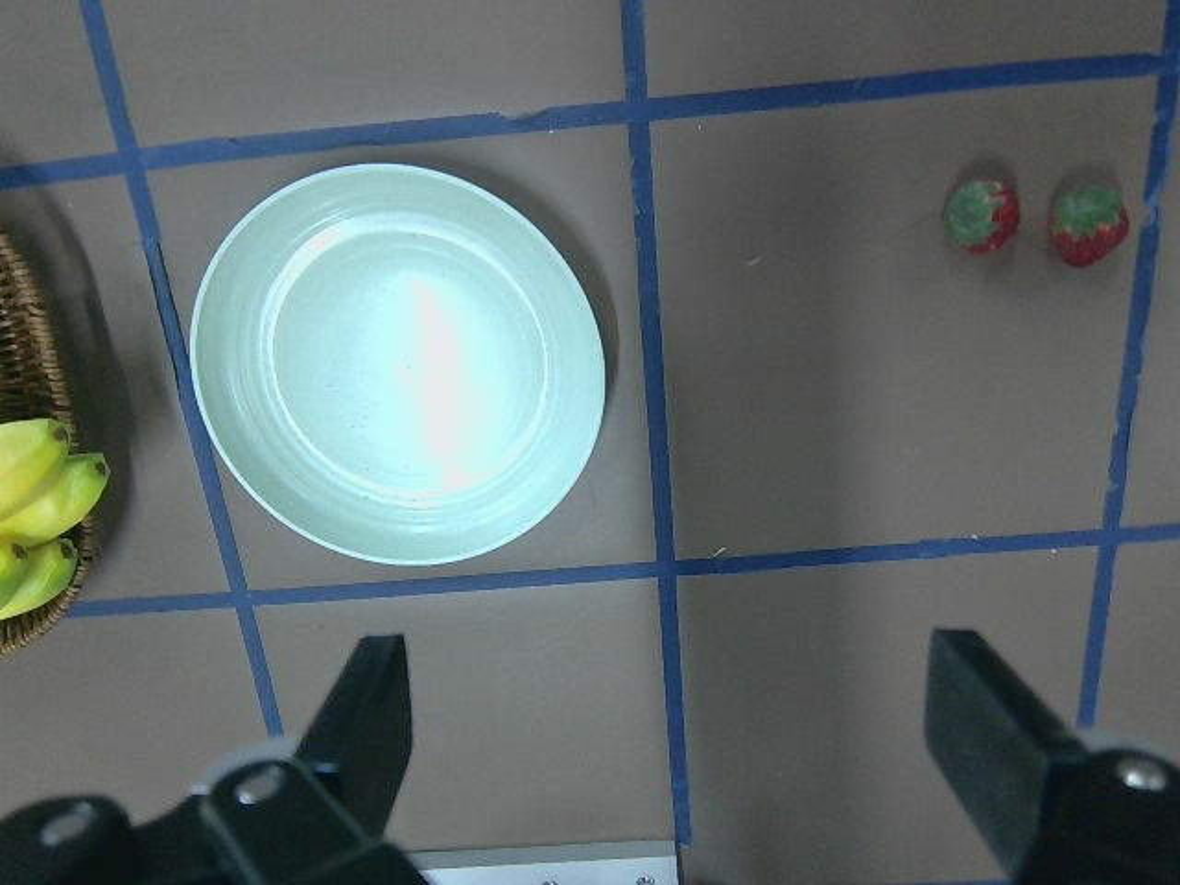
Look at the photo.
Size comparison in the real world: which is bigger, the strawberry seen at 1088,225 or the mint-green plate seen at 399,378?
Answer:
The mint-green plate.
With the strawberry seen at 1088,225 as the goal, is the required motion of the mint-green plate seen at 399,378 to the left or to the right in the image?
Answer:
Right.
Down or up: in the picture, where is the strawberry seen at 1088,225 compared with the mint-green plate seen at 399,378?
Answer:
Up.
